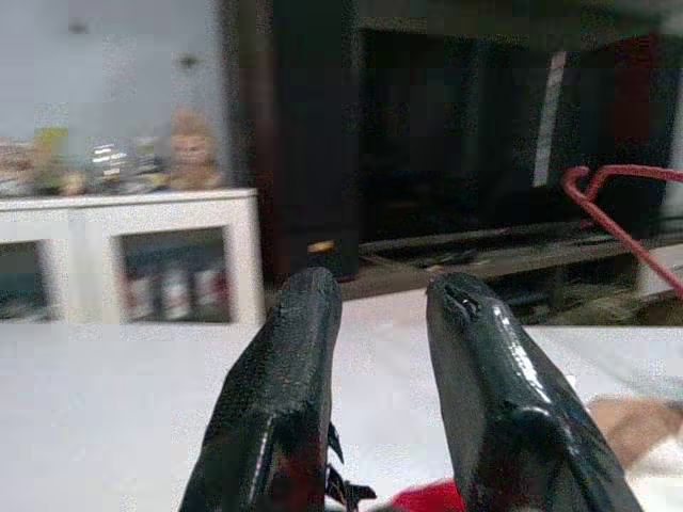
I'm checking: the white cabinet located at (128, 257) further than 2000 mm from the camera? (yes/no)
No
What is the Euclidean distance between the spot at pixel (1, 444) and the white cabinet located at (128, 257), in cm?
Approximately 63.5 cm.
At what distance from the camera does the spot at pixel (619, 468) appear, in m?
0.057 m or so.
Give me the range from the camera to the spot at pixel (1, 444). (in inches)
Looks like 15.2 in.
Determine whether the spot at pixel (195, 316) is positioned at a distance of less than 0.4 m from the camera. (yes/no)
No
